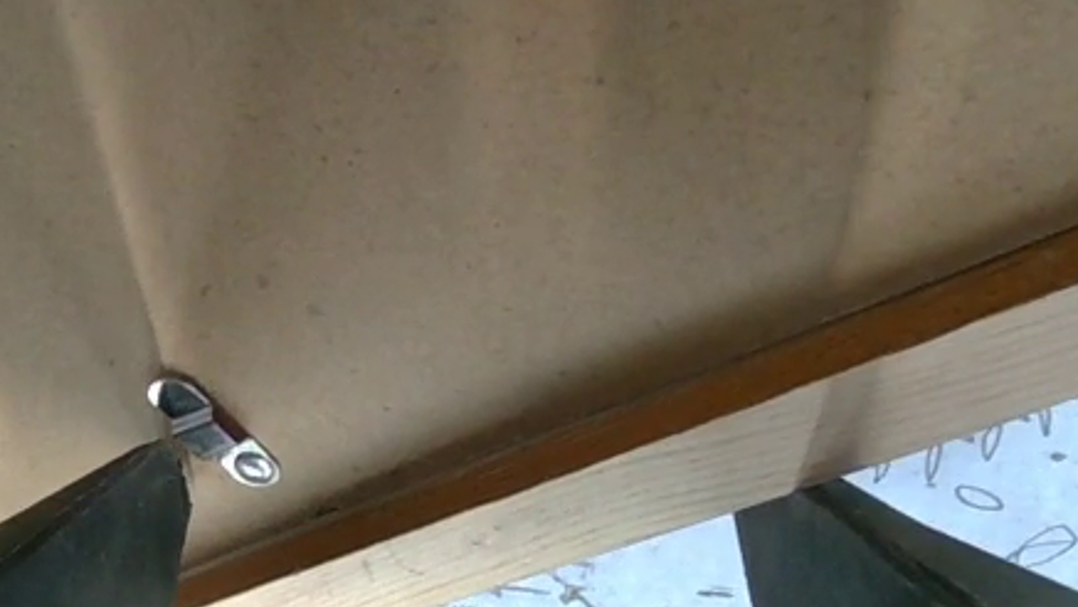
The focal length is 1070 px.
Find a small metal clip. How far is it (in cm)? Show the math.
Pixel: (218, 442)
Edges: (153, 381), (265, 485)
Span in the image = sqrt((265 - 153)^2 + (485 - 381)^2) = 153 px
True span: about 2.2 cm
Depth = focal length * true span / span in the image = 1070 * 2.2 / 153 = 15.4 cm
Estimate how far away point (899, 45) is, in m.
0.102
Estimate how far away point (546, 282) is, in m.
0.125
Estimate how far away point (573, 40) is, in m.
0.106
